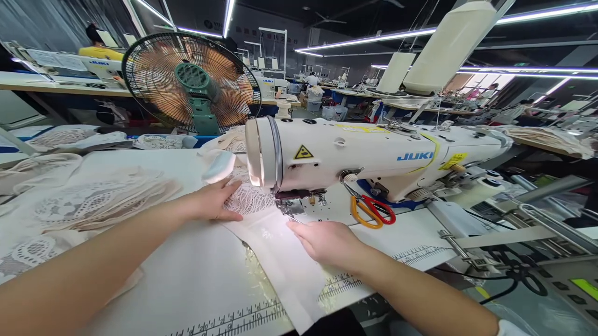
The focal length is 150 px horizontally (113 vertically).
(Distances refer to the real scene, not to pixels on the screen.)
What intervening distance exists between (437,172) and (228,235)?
0.406 metres

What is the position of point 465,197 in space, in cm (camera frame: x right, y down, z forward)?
(41.0, 9.9, 38.1)

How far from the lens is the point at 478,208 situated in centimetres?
43.0

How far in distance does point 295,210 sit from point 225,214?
0.137m

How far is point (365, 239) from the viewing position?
291 mm

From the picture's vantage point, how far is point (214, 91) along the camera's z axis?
24.16 inches

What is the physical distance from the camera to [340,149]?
0.169 meters

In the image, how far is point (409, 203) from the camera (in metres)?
0.378

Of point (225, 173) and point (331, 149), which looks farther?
point (331, 149)

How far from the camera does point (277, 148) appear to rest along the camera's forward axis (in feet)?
0.473

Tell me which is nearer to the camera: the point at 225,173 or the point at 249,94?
the point at 225,173

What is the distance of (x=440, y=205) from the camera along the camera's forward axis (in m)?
0.371

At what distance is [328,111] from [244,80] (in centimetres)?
293.7

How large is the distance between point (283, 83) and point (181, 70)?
1.127 meters

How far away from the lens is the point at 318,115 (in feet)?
12.359

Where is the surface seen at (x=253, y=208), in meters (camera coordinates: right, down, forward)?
(-0.109, 0.109, 0.306)

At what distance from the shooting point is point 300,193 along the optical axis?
0.705 ft

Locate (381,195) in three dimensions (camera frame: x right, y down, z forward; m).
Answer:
(0.184, 0.087, 0.360)

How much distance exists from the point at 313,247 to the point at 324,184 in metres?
0.119

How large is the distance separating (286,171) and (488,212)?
0.628m

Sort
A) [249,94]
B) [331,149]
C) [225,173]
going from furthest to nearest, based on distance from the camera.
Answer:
1. [249,94]
2. [331,149]
3. [225,173]

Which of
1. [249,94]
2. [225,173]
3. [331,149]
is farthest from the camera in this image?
[249,94]
